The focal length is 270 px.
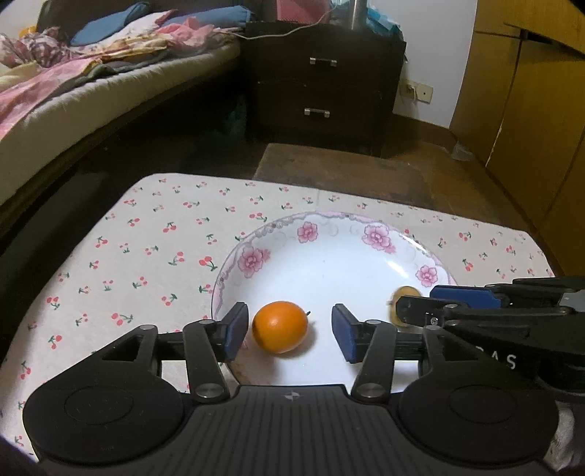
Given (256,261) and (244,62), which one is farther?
(244,62)

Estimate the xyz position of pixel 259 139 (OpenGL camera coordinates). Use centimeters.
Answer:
(-12.8, 41.6, -100.9)

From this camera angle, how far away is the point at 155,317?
0.614 feet

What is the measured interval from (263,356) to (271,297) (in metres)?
0.050

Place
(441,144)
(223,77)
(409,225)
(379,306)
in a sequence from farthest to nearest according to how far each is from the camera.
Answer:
(441,144) > (223,77) > (409,225) > (379,306)

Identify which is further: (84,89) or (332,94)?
(332,94)

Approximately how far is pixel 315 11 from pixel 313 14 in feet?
0.049

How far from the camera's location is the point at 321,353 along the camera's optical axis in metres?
0.176

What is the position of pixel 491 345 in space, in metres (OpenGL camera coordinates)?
(0.077, -0.039, -0.080)

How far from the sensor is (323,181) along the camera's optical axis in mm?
378

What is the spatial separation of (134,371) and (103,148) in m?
0.348

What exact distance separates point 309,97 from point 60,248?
90.3 cm

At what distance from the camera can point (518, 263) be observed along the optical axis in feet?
0.852

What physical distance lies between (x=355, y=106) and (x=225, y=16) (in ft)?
1.942

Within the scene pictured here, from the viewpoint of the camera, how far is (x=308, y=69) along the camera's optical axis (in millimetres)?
800

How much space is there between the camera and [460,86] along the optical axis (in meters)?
1.014

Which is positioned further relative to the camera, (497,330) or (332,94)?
(332,94)

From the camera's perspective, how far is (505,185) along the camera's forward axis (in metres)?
0.768

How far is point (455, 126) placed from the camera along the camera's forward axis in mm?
1126

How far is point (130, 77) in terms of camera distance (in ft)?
0.961

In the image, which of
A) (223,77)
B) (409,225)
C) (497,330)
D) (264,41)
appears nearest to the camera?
(497,330)

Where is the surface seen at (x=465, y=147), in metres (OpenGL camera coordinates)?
(0.828, 0.473, -1.051)

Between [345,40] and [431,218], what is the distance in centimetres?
77.6
